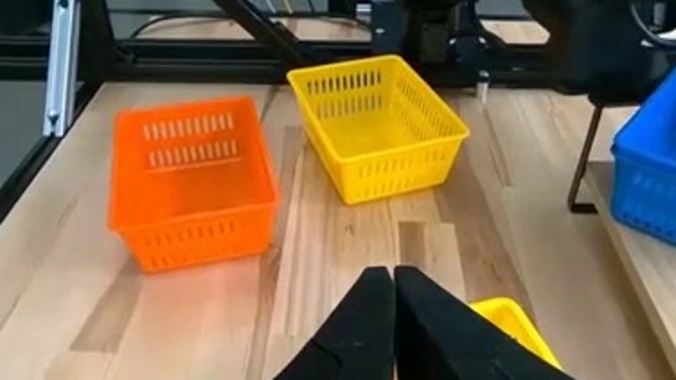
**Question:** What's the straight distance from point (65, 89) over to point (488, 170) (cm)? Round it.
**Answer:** 42

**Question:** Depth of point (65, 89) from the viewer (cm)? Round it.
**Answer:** 58

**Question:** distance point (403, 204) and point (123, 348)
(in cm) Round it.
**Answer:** 24

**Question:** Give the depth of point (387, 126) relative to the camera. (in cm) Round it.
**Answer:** 56

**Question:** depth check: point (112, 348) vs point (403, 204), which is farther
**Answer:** point (403, 204)

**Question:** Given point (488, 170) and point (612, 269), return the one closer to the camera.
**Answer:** point (612, 269)

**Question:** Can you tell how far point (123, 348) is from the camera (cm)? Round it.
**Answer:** 37

